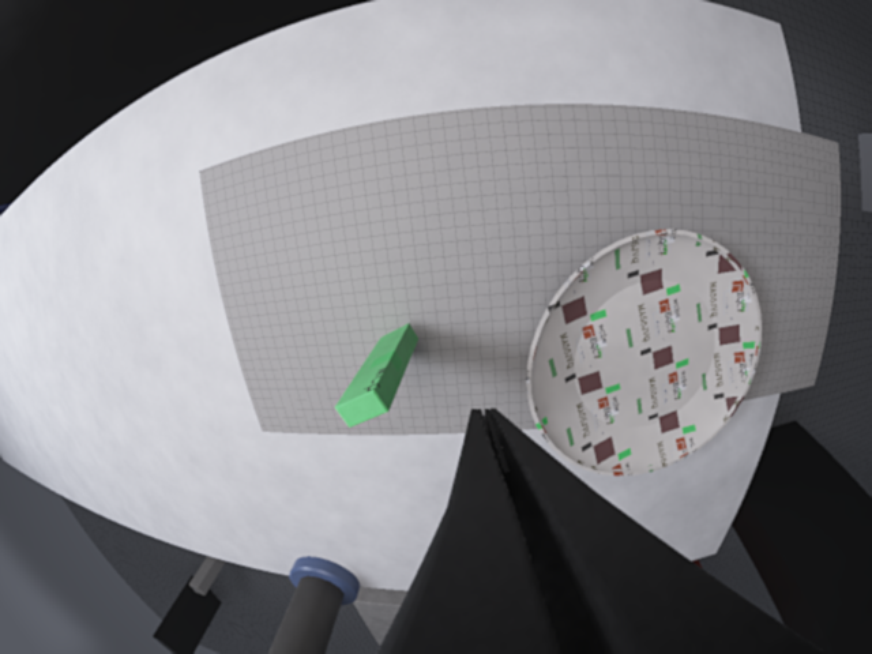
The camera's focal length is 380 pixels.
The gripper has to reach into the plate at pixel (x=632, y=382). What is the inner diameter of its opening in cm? 19.2
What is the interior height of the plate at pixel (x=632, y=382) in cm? 1.8
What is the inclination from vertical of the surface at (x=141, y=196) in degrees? 90
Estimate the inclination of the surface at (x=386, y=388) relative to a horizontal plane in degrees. 90
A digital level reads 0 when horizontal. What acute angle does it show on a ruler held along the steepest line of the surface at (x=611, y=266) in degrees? 26
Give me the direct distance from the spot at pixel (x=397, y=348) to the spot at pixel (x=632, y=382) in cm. 18.0
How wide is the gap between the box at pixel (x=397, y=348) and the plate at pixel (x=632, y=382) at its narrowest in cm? 7.6
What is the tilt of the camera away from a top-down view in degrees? 21
